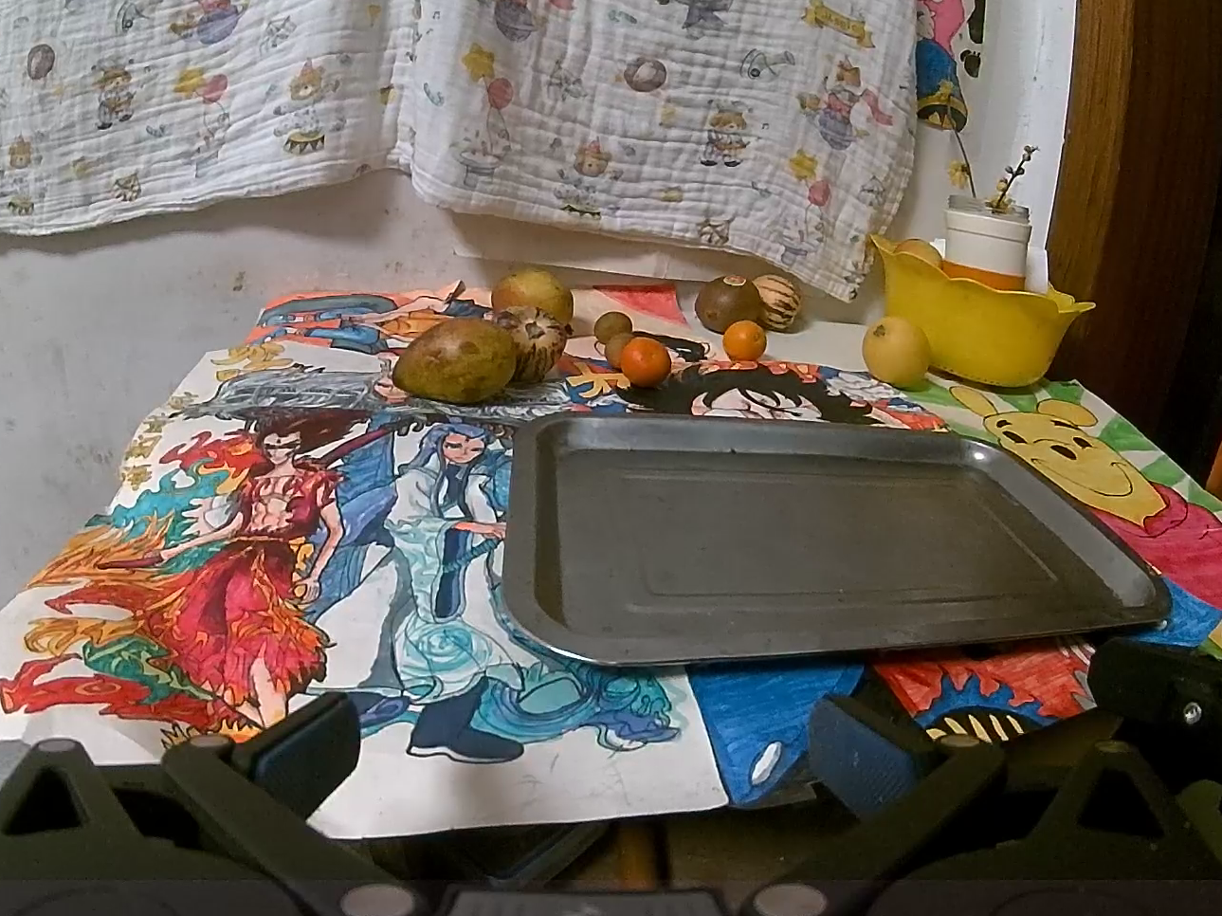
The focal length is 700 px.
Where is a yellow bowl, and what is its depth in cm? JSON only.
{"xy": [981, 328], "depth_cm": 50.3}
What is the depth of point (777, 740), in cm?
20.7
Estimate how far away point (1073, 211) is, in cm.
53.3
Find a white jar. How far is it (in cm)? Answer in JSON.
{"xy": [985, 240], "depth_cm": 49.6}
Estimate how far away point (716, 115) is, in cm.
53.0
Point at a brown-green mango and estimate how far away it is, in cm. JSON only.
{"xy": [453, 360], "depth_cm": 38.9}
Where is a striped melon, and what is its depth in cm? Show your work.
Location: (533, 336)
Opposite edges: (524, 305), (546, 377)
Apparent size = √((546 - 524)² + (377 - 305)²) = 75 px
Real size ≈ 5.0 cm
Depth = focal length · real size / apparent size = 700 · 5.0 / 75 = 46.7 cm
